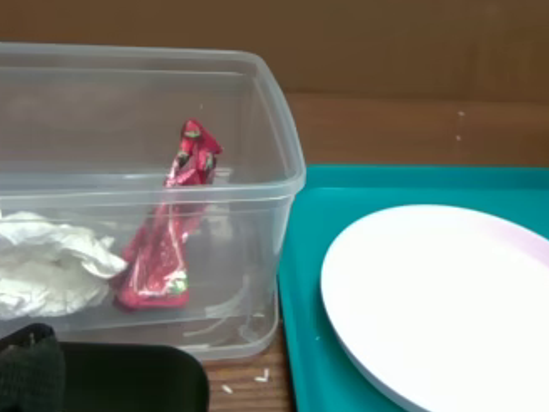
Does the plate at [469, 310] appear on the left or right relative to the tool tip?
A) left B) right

B

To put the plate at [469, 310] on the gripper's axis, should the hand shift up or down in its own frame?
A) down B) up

A

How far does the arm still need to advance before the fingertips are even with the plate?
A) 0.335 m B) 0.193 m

B

